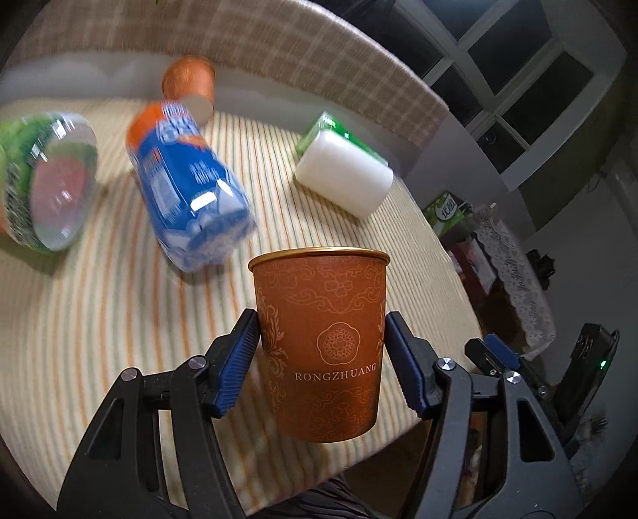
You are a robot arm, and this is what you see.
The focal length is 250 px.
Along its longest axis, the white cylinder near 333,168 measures ten centimetres.
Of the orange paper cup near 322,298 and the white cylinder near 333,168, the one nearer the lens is the orange paper cup.
